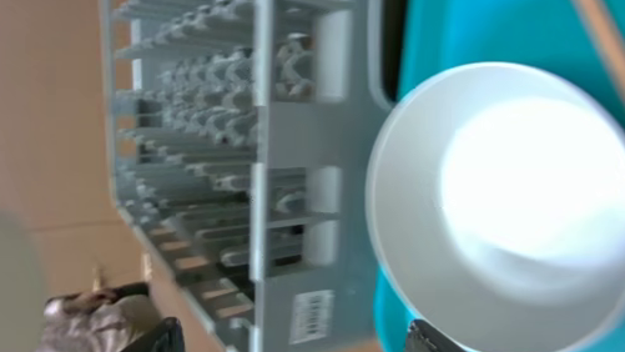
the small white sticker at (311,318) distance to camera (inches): 9
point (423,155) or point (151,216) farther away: point (151,216)
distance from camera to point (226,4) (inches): 17
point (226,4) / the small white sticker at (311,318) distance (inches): 13
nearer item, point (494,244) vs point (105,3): point (494,244)
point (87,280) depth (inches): 32
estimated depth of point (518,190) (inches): 8
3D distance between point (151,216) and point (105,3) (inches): 12
